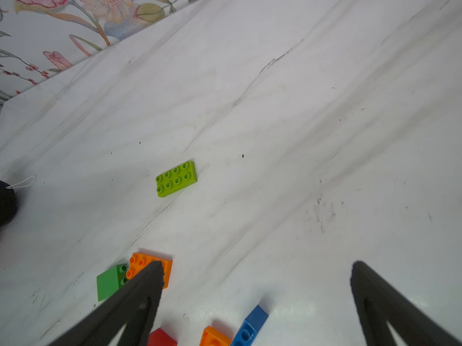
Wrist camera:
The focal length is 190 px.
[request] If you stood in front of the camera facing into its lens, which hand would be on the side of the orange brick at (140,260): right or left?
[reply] Right.
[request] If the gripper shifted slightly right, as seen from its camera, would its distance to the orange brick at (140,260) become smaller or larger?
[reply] Larger.
